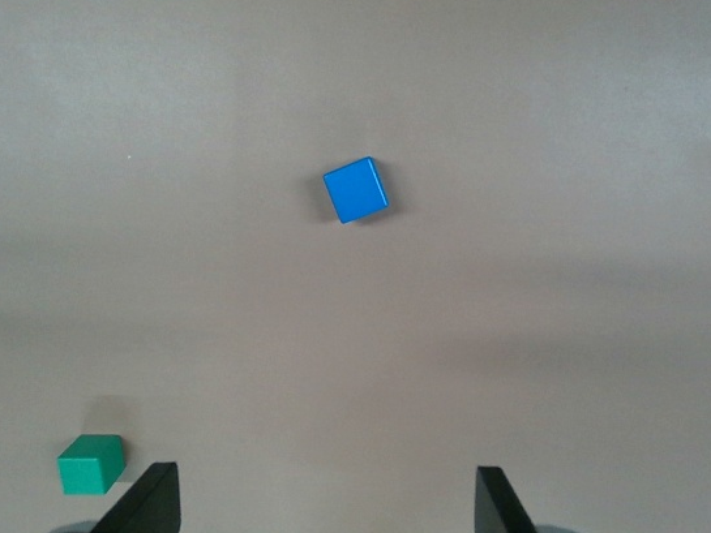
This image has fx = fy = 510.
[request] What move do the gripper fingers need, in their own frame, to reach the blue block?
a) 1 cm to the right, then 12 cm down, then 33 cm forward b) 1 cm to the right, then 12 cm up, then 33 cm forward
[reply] b)
